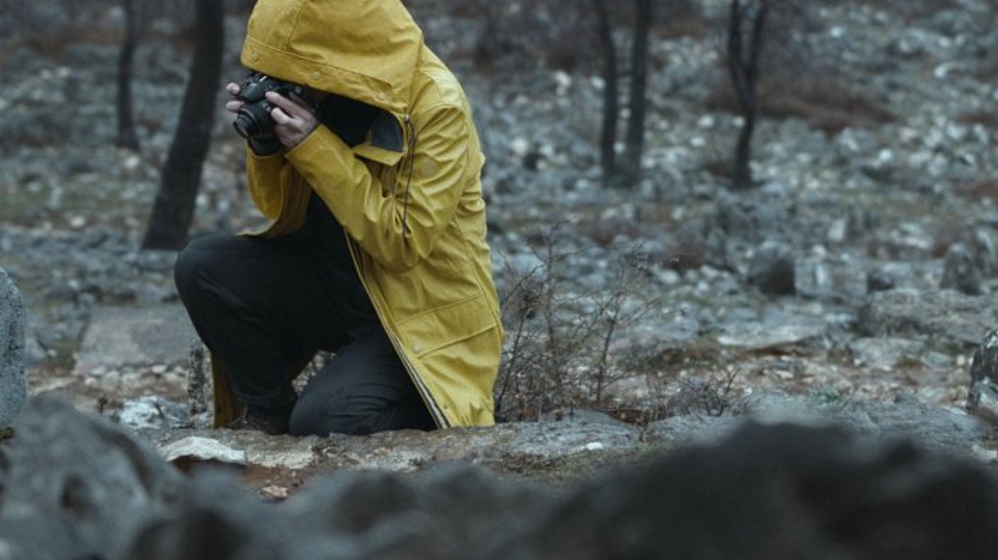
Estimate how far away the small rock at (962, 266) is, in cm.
957.0
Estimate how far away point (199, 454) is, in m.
3.922
